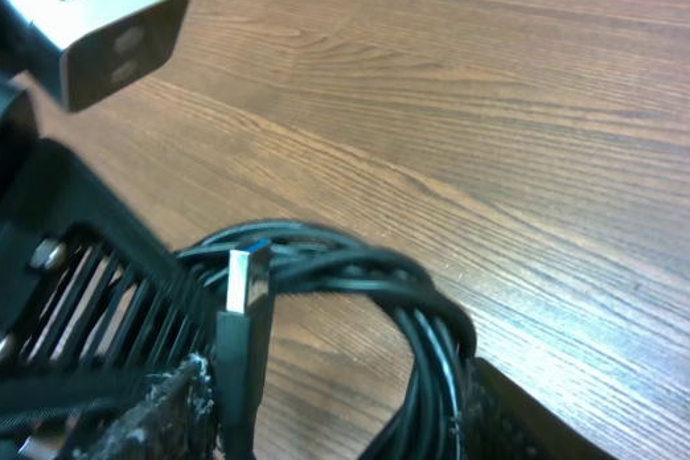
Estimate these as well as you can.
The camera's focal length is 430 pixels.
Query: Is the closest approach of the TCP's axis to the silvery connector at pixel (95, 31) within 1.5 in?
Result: nope
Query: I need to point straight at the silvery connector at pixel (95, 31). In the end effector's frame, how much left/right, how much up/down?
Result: left 2.6 in and up 2.8 in
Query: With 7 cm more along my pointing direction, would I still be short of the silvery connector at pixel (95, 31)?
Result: nope
